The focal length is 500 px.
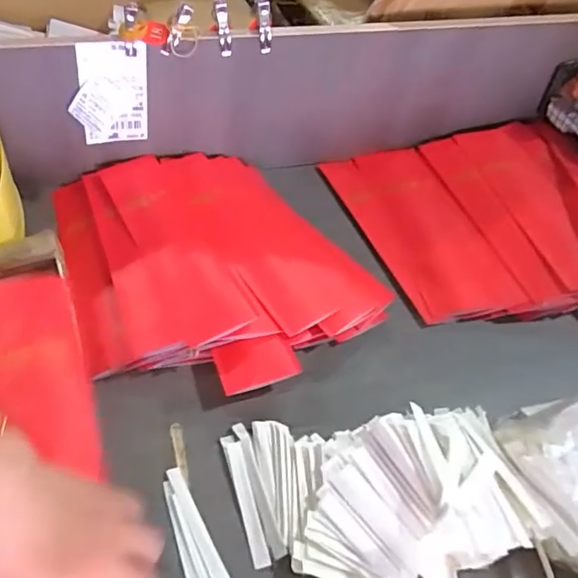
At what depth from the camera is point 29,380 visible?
1.291ft

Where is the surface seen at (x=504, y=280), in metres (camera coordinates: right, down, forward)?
(0.237, -0.016, 0.616)

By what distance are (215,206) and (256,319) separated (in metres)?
0.152

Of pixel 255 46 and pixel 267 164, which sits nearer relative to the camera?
pixel 255 46

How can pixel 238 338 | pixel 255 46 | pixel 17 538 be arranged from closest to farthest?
pixel 17 538
pixel 238 338
pixel 255 46

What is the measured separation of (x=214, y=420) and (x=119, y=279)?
175 millimetres

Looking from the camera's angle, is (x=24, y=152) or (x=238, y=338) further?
(x=24, y=152)

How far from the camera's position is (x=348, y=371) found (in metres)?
0.539

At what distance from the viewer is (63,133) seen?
559 mm

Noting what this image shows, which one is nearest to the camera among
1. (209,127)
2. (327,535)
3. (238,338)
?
(327,535)

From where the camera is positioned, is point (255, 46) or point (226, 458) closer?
point (226, 458)

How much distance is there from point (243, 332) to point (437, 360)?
21.3 cm

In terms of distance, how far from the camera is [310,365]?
0.535 m

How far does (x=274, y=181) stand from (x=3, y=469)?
0.500 metres

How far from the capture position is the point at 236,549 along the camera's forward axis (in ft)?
1.397

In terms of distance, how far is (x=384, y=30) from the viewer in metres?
0.593

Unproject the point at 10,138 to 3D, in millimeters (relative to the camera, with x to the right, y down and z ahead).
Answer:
(-337, -181, 547)

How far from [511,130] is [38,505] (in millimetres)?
754

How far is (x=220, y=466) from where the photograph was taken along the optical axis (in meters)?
0.459

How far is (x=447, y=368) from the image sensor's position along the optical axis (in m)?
0.569

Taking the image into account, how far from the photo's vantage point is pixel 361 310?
0.563 metres

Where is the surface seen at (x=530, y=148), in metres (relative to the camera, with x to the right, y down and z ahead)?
(0.328, -0.202, 0.734)

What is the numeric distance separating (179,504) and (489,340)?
36.4cm
